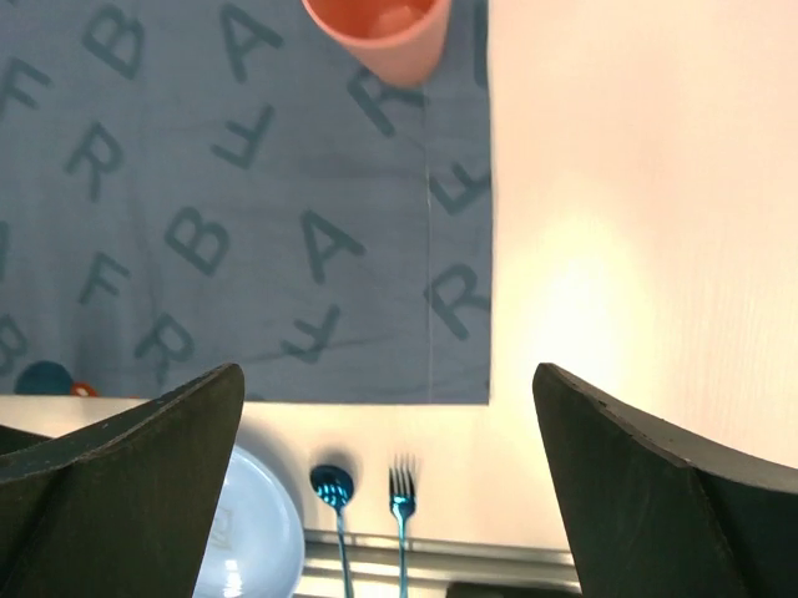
Q1. Quick check: fingertips to the plate at (253,557), along the approach axis, how far? A rough figure will do.
A1. Roughly 3cm.

Q2. The distance from the gripper fingertips to the fork at (400,476) is what? A rough figure will do.
A2. I'd put it at 31cm.

Q3. What is the projected distance from the fingertips to the spoon handle at (342,547) along the approach direction? A rough figure will do.
A3. Around 4cm to go.

Q4. so is the spoon handle at (342,547) left of the tool tip or what
A4. yes

